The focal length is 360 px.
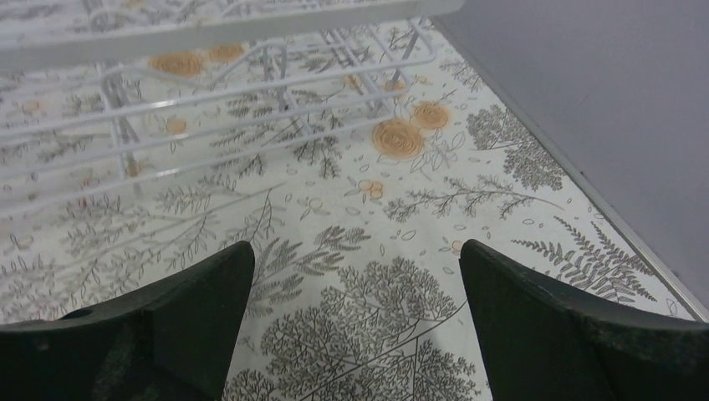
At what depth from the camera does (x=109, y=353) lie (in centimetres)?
6.4

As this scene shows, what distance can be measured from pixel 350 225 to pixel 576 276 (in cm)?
14.9

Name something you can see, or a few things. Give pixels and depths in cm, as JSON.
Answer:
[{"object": "rack", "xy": [208, 100], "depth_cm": 26.3}]

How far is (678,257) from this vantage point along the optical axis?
28.6 centimetres

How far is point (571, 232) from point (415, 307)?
13.0 centimetres

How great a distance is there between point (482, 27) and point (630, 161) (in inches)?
7.81

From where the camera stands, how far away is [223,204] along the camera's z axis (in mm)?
222

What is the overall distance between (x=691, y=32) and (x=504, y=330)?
0.907ft

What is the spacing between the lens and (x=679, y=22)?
24.6 centimetres

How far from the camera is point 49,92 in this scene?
0.247 metres

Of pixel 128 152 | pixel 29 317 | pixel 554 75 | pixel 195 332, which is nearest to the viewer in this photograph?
pixel 195 332

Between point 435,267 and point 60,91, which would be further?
point 60,91

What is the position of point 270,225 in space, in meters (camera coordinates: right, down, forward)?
(-0.053, 0.012, 0.219)

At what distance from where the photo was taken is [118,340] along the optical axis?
6.7 cm

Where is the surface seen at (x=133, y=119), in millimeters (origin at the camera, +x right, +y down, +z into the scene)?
(-154, -58, 245)

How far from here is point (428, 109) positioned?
0.295m

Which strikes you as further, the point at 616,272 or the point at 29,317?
the point at 616,272

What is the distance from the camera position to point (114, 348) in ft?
0.215
